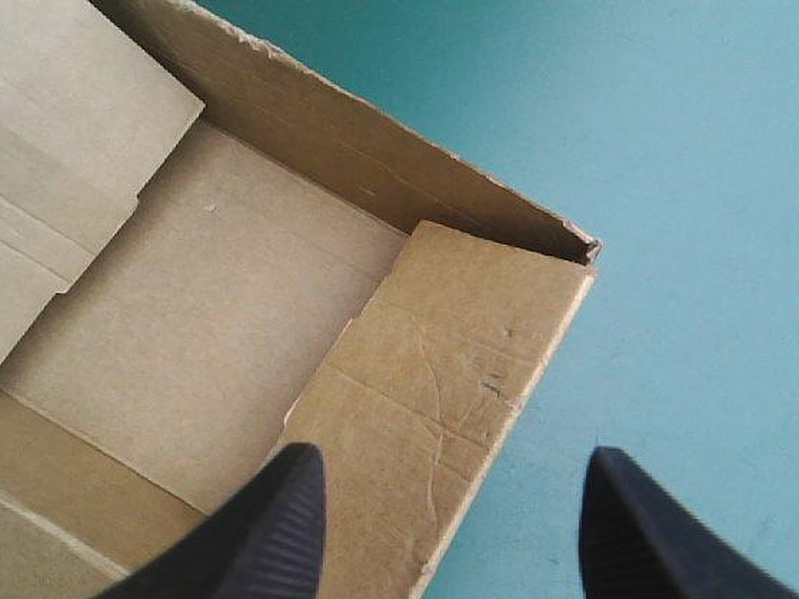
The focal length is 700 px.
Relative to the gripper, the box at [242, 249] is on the left.
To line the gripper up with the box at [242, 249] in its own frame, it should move 10.6 centimetres to the left and 2.5 centimetres down.
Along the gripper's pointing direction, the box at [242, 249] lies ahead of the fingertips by 24.4 centimetres.
